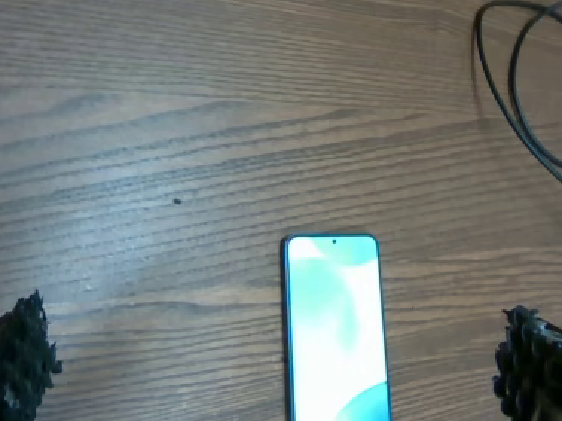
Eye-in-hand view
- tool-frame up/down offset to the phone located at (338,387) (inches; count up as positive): -7.6
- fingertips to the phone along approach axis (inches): 5.7
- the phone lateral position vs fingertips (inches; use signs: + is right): 1.4
